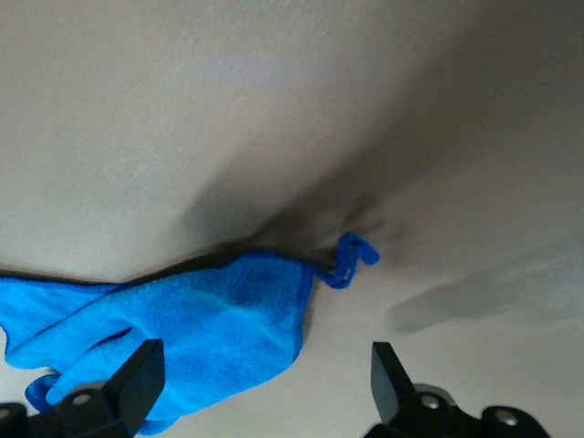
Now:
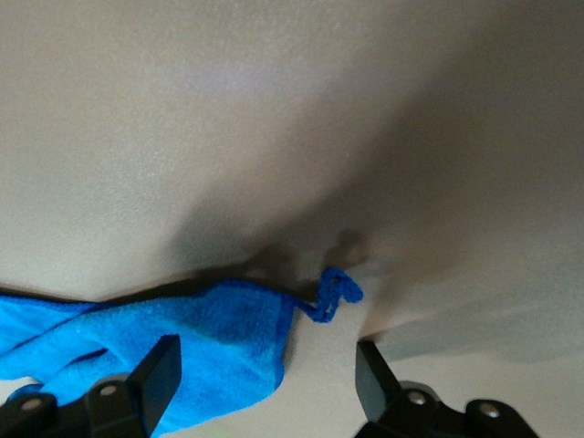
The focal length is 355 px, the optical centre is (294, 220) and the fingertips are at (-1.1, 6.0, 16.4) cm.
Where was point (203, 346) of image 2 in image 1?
[224, 320]
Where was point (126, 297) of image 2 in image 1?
[150, 276]
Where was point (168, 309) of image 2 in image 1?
[194, 281]
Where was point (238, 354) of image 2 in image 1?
[260, 322]
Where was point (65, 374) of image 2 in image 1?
[87, 358]
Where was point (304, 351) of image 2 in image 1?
[320, 322]
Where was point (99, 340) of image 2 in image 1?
[125, 317]
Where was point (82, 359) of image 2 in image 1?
[105, 340]
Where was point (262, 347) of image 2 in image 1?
[284, 312]
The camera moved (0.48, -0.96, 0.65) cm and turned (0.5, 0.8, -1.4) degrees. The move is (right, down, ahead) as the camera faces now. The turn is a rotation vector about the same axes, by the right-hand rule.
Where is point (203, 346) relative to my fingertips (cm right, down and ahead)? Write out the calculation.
In image 1: (224, 320)
Lens distortion: small
Corrected for the turn = (224, 320) rotated by (-0.5, -0.8, 1.4) degrees = (216, 322)
Disparity in y = 322 - 346 = -24 px
Pixels from centre = 322 - 220 = 102 px
Depth = (focal length * move down - pixels from centre * move ahead) / disparity = (355 * (-0.96) - 102 * 0.65) / (-24) = (-340.8 - 66.3) / (-24) = -407.1 / (-24) = 17.0 cm
Right of the camera = (x - centre x) * depth / focal length = (203 - 294) * 17.0 / 355 = -4.4 cm
Down from the camera = (y - centre y) * depth / focal length = (346 - 220) * 17.0 / 355 = 6.0 cm
Offset = (right, down, depth) - fingertips = (-4.4, 6.0, 17.0) - (-1.1, 6.0, 16.4) = (-3.3, 0.0, 0.6) cm
Between the fingers? maybe
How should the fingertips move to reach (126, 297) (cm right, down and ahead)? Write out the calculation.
In image 1: (150, 276)
Lens distortion: small
Corrected for the turn = (150, 276) rotated by (-0.5, -0.8, 1.4) degrees = (143, 276)
Disparity in y = 276 - 297 = -21 px
Pixels from centre = 276 - 220 = 56 px
Depth = (focal length * move down - pixels from centre * move ahead) / disparity = (355 * (-0.96) - 56 * 0.65) / (-21) = (-340.8 - 36.4) / (-21) = -377.2 / (-21) = 18.0 cm
Right of the camera = (x - centre x) * depth / focal length = (126 - 294) * 18.0 / 355 = -8.5 cm
Down from the camera = (y - centre y) * depth / focal length = (297 - 220) * 18.0 / 355 = 3.9 cm
Offset = (right, down, depth) - fingertips = (-8.5, 3.9, 18.0) - (-1.1, 6.0, 16.4) = (-7.4, -2.1, 1.6) cm
Between the fingers? no
